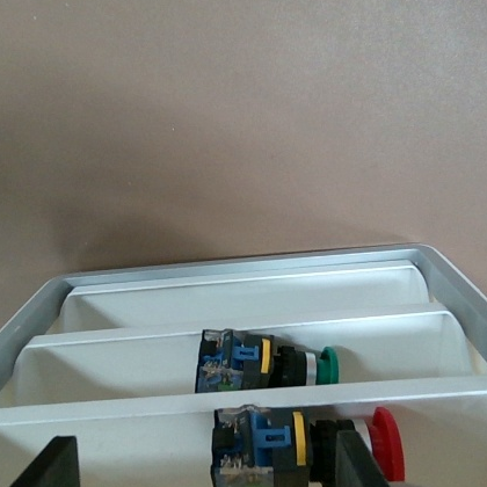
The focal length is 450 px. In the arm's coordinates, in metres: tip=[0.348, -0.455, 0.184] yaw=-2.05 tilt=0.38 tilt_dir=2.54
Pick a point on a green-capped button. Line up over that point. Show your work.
Green-capped button: at (263, 363)
Where the gripper would land: (209, 445)
Offset right in the picture ~ 0.020 m
Offset up in the picture ~ -0.020 m, ignoring height (the point only appears above the landing spot because of the viewpoint)
Picture right, in the arm's axes = (cos(yaw), sin(yaw)) = (cos(-2.05), sin(-2.05)) = (-0.461, -0.887)
Picture up, in the arm's axes = (-sin(yaw), cos(yaw)) = (0.887, -0.461)
Move = offset right * picture right + offset up * picture up = 0.020 * (-0.461, -0.887) + (-0.020) * (0.887, -0.461) = (-0.027, -0.009) m
Target = tip + move = (0.348, -0.455) + (-0.027, -0.009) = (0.321, -0.464) m
Length of the move = sqrt((-0.027)**2 + (-0.009)**2) = 0.028 m
Lined up to begin with (within 0.02 m)? 0.028 >= 0.02, so no
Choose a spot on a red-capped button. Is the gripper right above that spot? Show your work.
Red-capped button: at (310, 457)
Where the gripper would land: (209, 445)
Offset right in the picture ~ 0.038 m
Offset up in the picture ~ -0.013 m
Picture right, in the arm's axes = (cos(yaw), sin(yaw)) = (cos(-2.05), sin(-2.05)) = (-0.461, -0.887)
Picture up, in the arm's axes = (-sin(yaw), cos(yaw)) = (0.887, -0.461)
Move = offset right * picture right + offset up * picture up = 0.038 * (-0.461, -0.887) + (-0.013) * (0.887, -0.461) = (-0.029, -0.028) m
Target = tip + move = (0.348, -0.455) + (-0.029, -0.028) = (0.319, -0.483) m
Length of the move = sqrt((-0.029)**2 + (-0.028)**2) = 0.040 m
Lined up (within 0.02 m)? 0.040 >= 0.02, so no
